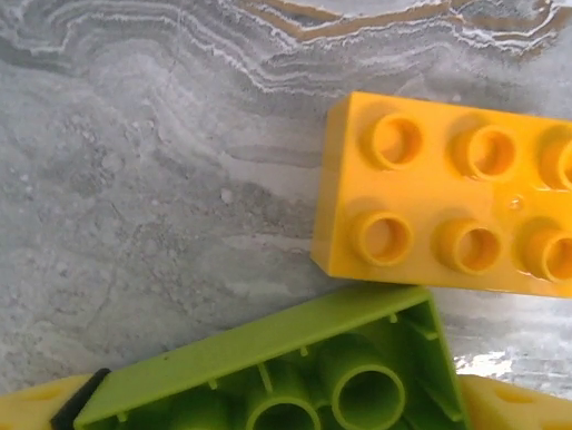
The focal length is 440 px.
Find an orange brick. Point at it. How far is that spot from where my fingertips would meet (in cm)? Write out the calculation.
Where the fingertips would meet: at (276, 399), depth: about 9.3 cm
Orange brick: at (441, 194), depth: about 7.6 cm
Forward = object depth - fingertip depth = 7.6 - 9.3 = -1.7 cm
Right of the fingertips: about 2.8 cm
Down from the fingertips: about -4.2 cm
Straight-line distance = sqrt(forward^2 + right^2 + down^2) = sqrt((-1.7)^2 + 2.8^2 + (-4.2)^2) = 5.3 cm
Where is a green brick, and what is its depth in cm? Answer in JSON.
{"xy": [325, 400], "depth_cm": 7.7}
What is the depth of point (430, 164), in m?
0.07
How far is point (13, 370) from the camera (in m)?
0.09
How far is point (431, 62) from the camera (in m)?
0.09
